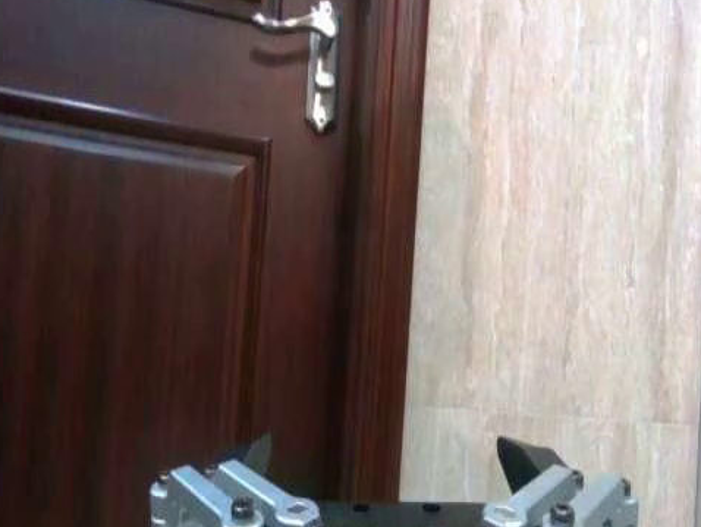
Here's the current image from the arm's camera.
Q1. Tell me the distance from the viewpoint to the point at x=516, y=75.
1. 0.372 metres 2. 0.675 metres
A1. 2

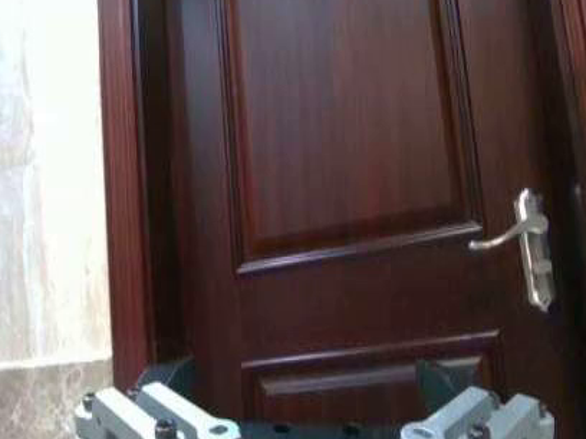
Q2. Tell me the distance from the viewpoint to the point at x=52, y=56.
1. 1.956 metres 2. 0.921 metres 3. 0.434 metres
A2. 2

